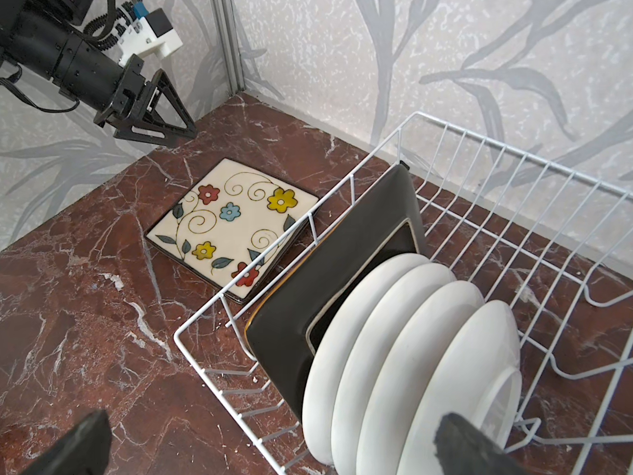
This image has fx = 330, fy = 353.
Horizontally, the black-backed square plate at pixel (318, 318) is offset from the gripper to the right.
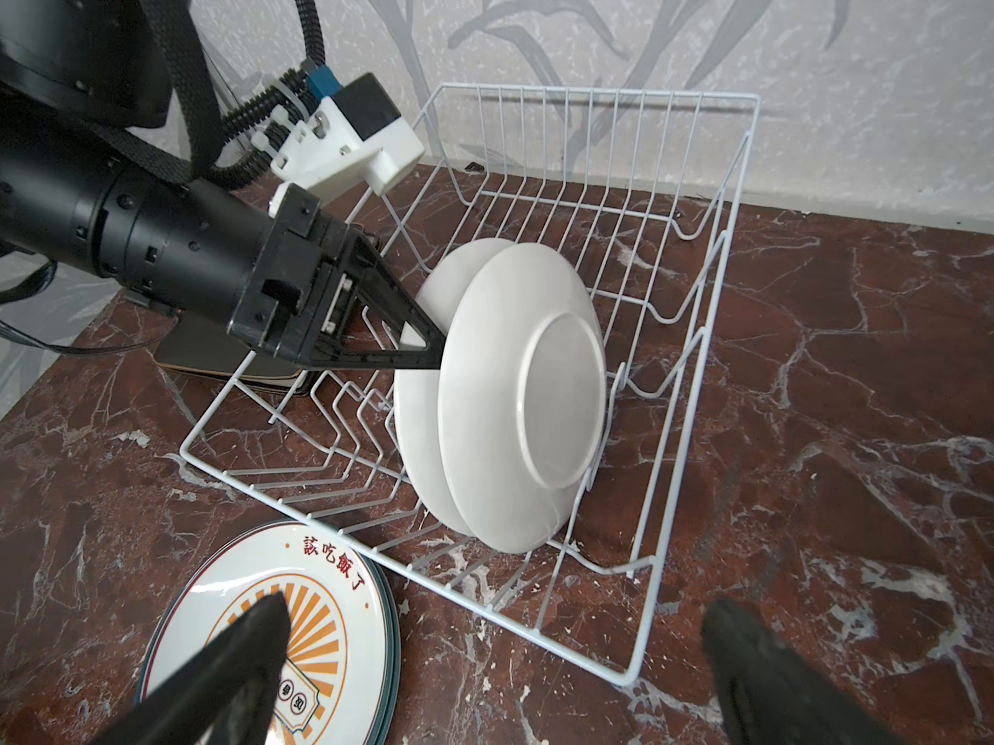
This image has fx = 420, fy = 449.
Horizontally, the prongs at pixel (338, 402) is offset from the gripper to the left.
